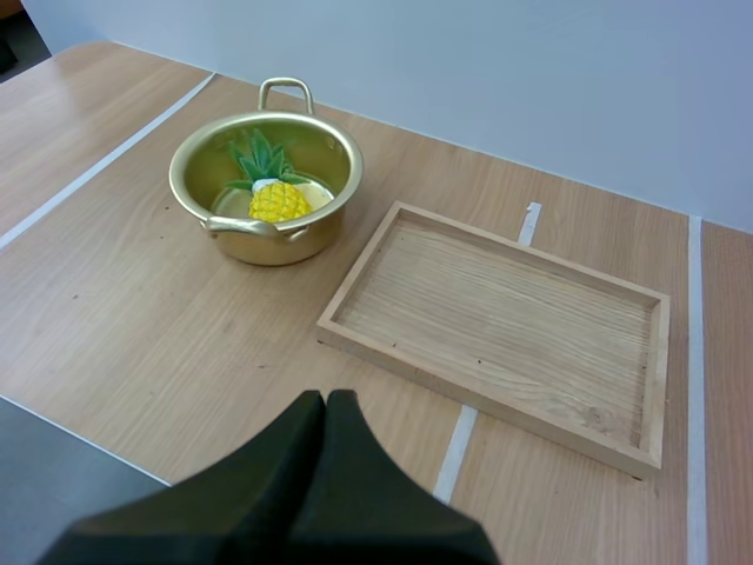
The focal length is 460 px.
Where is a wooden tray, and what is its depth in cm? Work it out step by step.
Position in the image: (550, 344)
Endpoints: (357, 261), (663, 391)
Size in the image = sqrt((663 - 357)^2 + (391 - 261)^2) = 332 px
Real size ≈ 25.8 cm
Depth = focal length * real size / size in the image = 460 * 25.8 / 332 = 35.7 cm
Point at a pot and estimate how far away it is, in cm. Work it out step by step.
Position in the image: (322, 152)
Endpoints: (221, 119), (328, 242)
Size in the image = sqrt((328 - 221)^2 + (242 - 119)^2) = 163 px
Real size ≈ 15.8 cm
Depth = focal length * real size / size in the image = 460 * 15.8 / 163 = 44.6 cm
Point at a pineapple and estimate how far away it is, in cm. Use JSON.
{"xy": [278, 200], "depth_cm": 39.2}
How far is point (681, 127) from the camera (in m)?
0.433
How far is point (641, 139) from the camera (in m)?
0.456
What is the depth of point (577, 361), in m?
0.365
